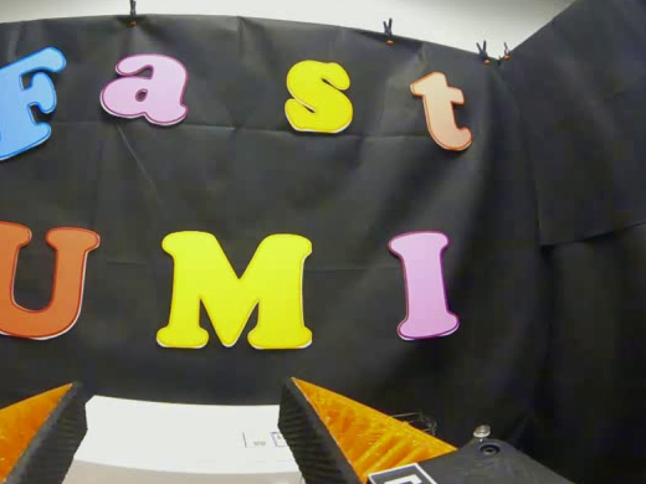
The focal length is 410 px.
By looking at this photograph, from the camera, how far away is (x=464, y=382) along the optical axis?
3.093ft

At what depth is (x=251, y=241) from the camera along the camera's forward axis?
876mm

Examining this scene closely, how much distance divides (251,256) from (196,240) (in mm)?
128

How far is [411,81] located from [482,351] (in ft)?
2.859

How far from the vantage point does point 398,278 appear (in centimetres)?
93.9

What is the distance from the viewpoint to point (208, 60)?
915mm

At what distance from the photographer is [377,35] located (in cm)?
109.8

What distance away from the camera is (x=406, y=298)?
3.057 feet

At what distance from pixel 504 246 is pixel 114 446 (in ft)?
3.408

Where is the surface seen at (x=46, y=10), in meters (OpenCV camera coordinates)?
(-1.080, -1.143, 1.104)

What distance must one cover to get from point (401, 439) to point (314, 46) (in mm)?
1141

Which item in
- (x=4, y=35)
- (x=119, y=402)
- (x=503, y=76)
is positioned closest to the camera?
(x=119, y=402)

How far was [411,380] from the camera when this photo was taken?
903mm

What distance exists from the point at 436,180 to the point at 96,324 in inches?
36.35

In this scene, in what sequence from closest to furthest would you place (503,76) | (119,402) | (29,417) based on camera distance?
(29,417) → (119,402) → (503,76)

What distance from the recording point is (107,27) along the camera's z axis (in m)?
0.837

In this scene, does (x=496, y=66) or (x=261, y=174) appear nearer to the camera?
(x=261, y=174)

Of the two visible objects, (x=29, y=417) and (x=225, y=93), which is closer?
(x=29, y=417)

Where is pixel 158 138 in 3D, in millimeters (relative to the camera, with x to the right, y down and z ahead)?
(-378, -280, 844)

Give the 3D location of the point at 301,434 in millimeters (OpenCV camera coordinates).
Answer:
(-2, 80, 131)

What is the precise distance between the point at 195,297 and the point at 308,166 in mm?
440

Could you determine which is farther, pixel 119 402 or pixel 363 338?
pixel 363 338

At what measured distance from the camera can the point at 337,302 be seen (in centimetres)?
89.5
